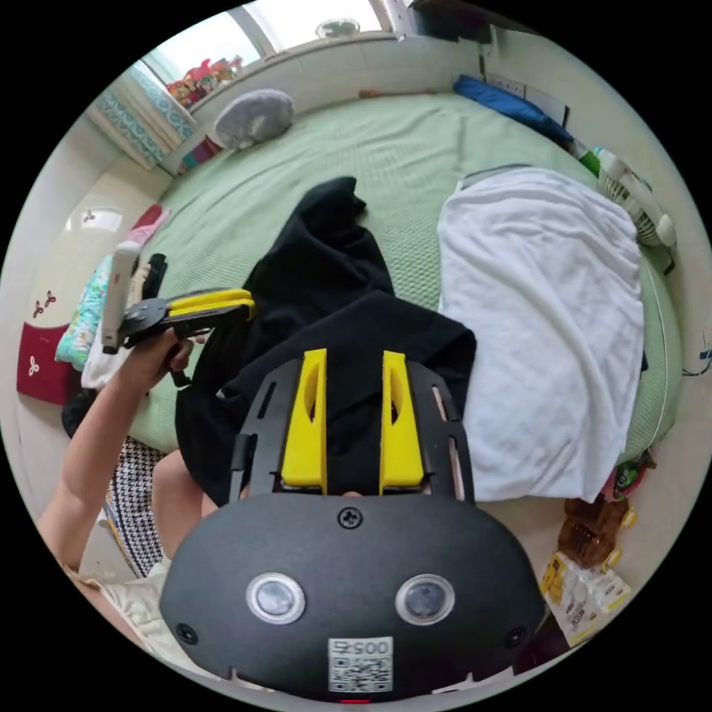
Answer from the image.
Checking: how far is the point at 475,236 from my camera right now? Give it in centimetres. Answer in a sentence.
Answer:
The point at 475,236 has a depth from the camera of 16.5 centimeters.
I'd like the distance from the camera to the point at 523,333. Give it in centimetres. Answer in a sentence.
Answer:
Looking through the camera, the point at 523,333 is about 13.8 centimeters away.
I'd like the distance from the camera to the point at 509,398. Give it in centimetres. Answer in a sentence.
Answer:
Seen from the camera, the point at 509,398 lies at a depth of 13.7 centimeters.
Distance of the point at 470,202 from the lens? Give it in centimetres. Answer in a sentence.
Answer:
In camera coordinates, the point at 470,202 has a depth of 16.7 centimeters.
How far is the point at 437,254 from where the picture was taken? Give it in centimetres. Answer in a sentence.
Answer:
The z-distance from the camera to the point at 437,254 is 21.2 centimeters.
Let me know the depth of the point at 463,314. Give it in centimetres. Answer in a sentence.
Answer:
Measured from the camera, the point at 463,314 is 17.2 centimeters away.
